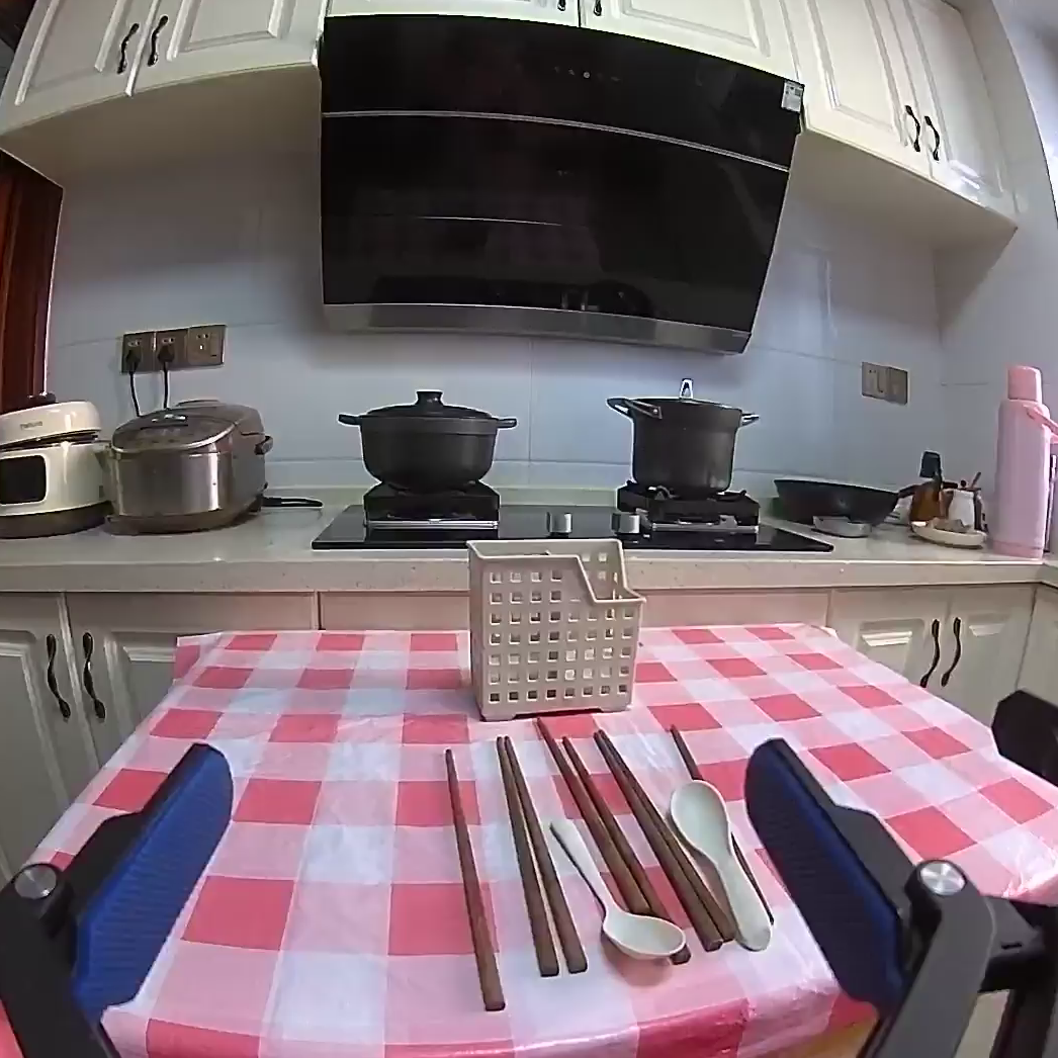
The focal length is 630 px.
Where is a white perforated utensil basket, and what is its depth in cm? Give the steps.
Position in the image: (555, 614)
Edges: (470, 631), (638, 627)
Size in the image = √((638 − 470)² + (631 − 627)²) = 168 px
Actual size ≈ 14.9 cm
Depth = focal length × actual size ÷ size in the image = 630 × 14.9 ÷ 168 = 55.9 cm
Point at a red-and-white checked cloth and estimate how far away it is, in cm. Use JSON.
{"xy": [315, 988], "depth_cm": 24.3}
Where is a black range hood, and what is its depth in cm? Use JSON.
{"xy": [517, 176], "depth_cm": 97.7}
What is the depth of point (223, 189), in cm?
113.4
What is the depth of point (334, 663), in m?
0.679
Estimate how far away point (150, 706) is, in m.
0.788
